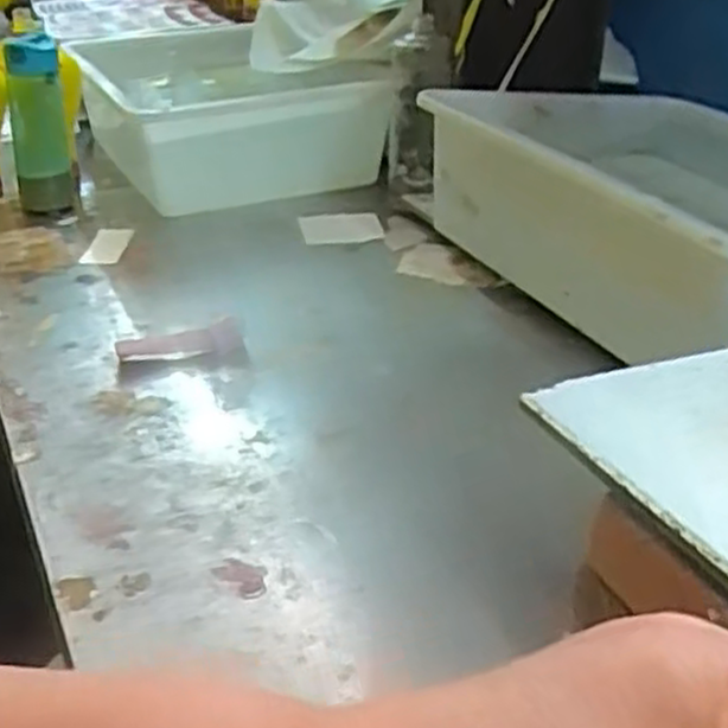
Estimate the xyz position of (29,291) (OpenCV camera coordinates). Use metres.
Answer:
(-0.362, -0.079, 0.980)

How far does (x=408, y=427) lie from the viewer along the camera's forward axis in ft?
2.625

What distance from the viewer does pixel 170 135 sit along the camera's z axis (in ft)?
3.653

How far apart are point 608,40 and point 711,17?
0.127m

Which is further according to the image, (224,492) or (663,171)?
(663,171)

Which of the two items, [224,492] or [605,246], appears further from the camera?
[605,246]

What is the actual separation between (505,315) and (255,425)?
33.6 cm

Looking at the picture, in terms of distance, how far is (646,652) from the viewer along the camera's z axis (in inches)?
7.37

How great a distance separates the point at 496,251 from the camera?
3.324 feet

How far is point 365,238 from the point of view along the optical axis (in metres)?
1.153

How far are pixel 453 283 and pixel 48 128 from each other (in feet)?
1.877

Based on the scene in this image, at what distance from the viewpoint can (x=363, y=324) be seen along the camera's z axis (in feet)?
3.176

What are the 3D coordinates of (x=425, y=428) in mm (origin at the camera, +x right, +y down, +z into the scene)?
(51, 55, 799)

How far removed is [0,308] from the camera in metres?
0.943

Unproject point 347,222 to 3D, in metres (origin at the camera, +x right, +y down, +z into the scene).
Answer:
(-0.022, -0.180, 1.196)

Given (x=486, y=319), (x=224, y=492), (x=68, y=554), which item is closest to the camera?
(x=68, y=554)

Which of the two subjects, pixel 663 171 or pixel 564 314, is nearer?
pixel 564 314

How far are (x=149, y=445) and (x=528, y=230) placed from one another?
16.73 inches

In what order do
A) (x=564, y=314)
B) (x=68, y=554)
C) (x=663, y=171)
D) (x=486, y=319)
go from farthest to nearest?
(x=663, y=171) > (x=486, y=319) > (x=564, y=314) > (x=68, y=554)

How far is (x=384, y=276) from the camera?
3.535ft

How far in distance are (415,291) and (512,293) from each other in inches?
4.16

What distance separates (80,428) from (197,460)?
11.3 cm

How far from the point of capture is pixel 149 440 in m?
0.751
